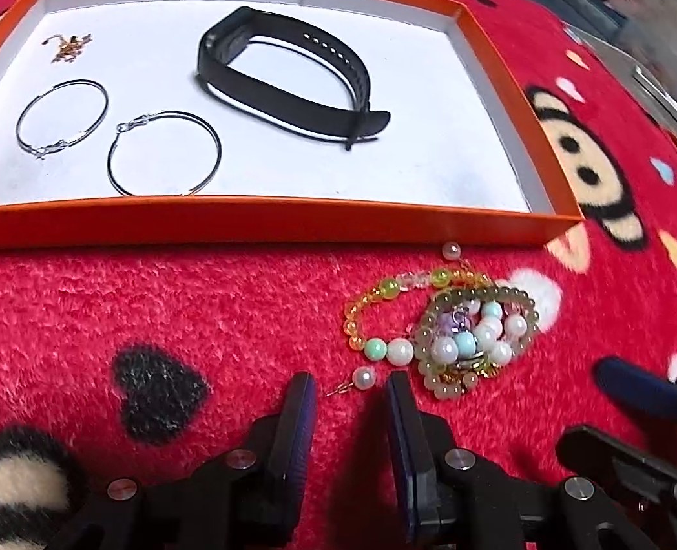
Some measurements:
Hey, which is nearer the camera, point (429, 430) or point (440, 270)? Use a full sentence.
In this photo, of point (429, 430) and point (440, 270), the one closer to the camera is point (429, 430).
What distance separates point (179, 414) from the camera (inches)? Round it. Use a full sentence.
In this image, the depth of point (179, 414) is roughly 4 inches.
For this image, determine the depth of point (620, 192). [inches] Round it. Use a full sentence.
The camera's distance to point (620, 192) comes out to 9 inches.
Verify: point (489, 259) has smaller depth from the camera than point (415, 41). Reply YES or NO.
YES.
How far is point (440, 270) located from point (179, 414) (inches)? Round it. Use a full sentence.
Measured point to point, point (440, 270) and point (179, 414) are 4 inches apart.
